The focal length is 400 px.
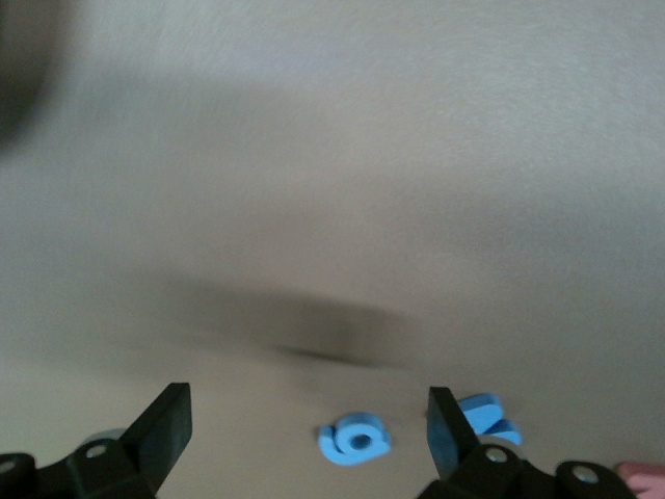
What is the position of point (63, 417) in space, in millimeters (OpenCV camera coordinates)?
(-150, 90, 220)

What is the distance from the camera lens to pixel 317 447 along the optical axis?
21.5 cm

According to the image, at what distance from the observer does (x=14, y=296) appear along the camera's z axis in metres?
0.19

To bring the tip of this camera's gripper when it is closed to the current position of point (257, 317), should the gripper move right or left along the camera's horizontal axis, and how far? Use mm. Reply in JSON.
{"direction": "left", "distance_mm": 26}

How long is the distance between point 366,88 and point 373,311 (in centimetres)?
9.4

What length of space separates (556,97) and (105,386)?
24.7cm

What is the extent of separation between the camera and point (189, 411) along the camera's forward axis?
0.15 meters

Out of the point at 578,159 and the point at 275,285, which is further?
the point at 275,285

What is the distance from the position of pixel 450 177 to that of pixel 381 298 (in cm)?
6.0

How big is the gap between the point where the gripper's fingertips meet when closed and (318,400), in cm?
4.1

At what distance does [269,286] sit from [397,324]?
2.40 inches

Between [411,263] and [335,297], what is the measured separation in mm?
38

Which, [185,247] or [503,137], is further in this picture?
[185,247]

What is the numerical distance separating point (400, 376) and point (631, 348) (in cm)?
10.5

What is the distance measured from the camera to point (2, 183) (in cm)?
17.3

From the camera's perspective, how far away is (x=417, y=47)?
0.14m

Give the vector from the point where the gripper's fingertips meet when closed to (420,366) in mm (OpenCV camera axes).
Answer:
(51, -8, 28)

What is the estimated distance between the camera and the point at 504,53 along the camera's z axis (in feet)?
0.47

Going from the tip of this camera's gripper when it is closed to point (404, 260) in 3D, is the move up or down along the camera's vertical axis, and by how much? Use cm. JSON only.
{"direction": "up", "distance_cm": 5.9}

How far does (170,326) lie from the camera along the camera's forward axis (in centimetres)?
19.4

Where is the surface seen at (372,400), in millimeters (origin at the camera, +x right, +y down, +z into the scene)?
(18, 73, 201)

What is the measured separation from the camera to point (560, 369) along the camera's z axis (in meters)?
0.19

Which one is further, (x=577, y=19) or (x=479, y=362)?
(x=479, y=362)

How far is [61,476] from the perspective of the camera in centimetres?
10.1

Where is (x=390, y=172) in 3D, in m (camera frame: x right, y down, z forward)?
(0.022, -0.033, 0.161)
